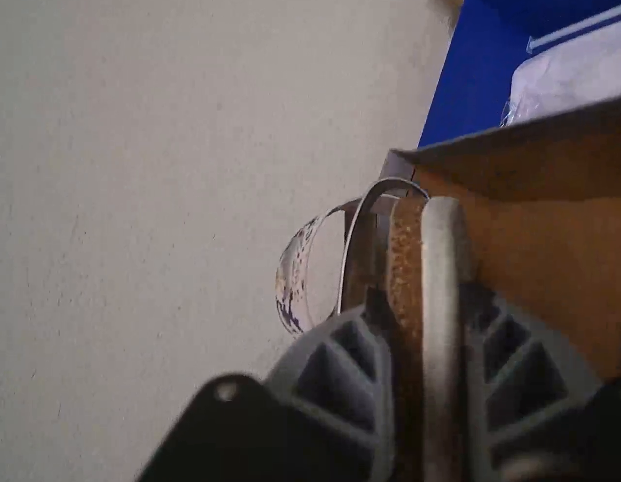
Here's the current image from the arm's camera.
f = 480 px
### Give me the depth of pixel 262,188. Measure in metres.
0.400 metres

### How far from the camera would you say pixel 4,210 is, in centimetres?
32.5 centimetres

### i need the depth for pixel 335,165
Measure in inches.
16.8 inches

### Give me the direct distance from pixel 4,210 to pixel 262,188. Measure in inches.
7.1 inches

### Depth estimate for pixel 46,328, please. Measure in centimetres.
33.9 centimetres

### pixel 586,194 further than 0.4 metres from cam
nope

